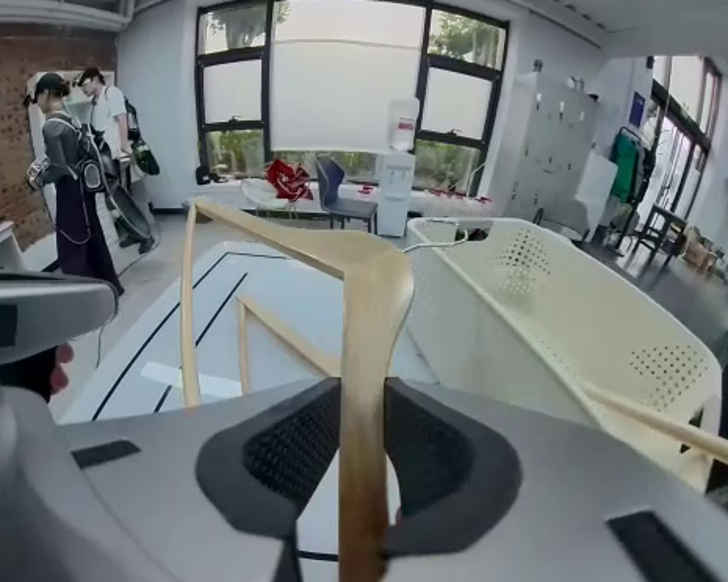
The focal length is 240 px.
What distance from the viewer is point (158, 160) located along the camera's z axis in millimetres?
2163

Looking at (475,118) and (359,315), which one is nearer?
(359,315)

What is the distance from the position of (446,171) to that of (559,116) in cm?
141.3

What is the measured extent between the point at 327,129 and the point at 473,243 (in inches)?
106.56

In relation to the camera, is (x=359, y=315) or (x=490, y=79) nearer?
(x=359, y=315)

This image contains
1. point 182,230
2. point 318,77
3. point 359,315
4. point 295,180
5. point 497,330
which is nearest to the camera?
point 359,315

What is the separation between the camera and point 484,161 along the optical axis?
241.4 cm

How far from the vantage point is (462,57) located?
1740 millimetres

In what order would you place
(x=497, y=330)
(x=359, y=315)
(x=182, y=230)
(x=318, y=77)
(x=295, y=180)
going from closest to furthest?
1. (x=359, y=315)
2. (x=497, y=330)
3. (x=295, y=180)
4. (x=318, y=77)
5. (x=182, y=230)

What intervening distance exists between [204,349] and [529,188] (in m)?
2.753

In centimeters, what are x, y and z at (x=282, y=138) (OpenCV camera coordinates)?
(-97.4, -177.6, 236.6)

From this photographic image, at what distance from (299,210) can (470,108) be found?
2359mm

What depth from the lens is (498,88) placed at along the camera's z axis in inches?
73.91

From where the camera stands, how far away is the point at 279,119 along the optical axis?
2228 millimetres

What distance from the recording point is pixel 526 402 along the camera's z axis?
145 millimetres

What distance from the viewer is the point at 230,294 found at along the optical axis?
14.09 inches

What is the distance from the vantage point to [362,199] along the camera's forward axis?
2.125 meters

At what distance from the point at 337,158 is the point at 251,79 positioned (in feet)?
4.617

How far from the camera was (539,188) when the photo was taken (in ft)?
6.377

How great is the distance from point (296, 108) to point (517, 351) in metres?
3.024

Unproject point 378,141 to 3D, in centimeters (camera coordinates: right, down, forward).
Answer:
(16.1, -171.3, 239.7)

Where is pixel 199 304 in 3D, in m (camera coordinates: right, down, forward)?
(-0.258, 0.026, 0.333)

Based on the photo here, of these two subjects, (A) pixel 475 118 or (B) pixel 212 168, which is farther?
(B) pixel 212 168
